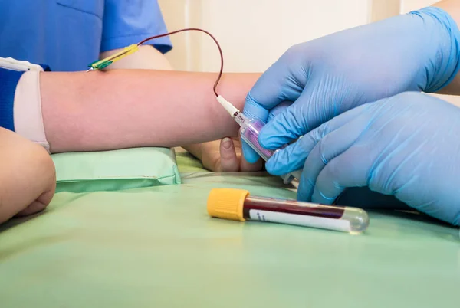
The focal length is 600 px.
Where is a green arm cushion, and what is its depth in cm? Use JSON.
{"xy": [115, 169], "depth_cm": 49.9}
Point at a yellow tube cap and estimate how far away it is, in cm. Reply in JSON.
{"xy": [227, 203], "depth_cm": 39.9}
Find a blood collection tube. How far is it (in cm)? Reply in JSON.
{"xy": [284, 211], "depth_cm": 38.8}
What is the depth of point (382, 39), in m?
0.456
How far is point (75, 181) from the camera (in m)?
0.491
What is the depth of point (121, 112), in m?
0.533
